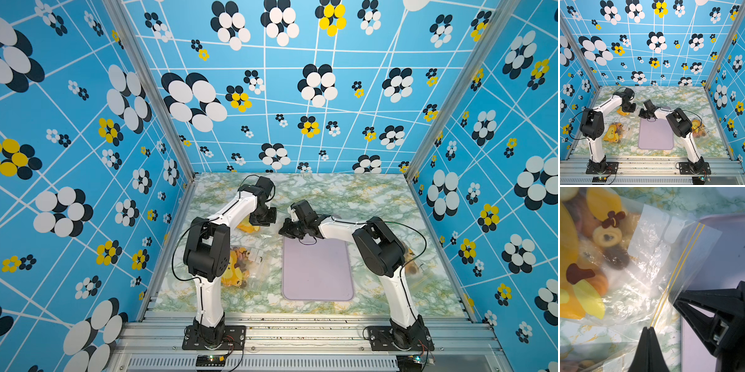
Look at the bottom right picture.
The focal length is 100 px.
[INFO] TCP lateral offset to the lilac tray at (698,347): right 103 mm
[INFO] end effector tip to the ziploc bag at (653,276) distance: 70 mm
[INFO] the lilac tray at (698,347) depth estimate: 205 mm
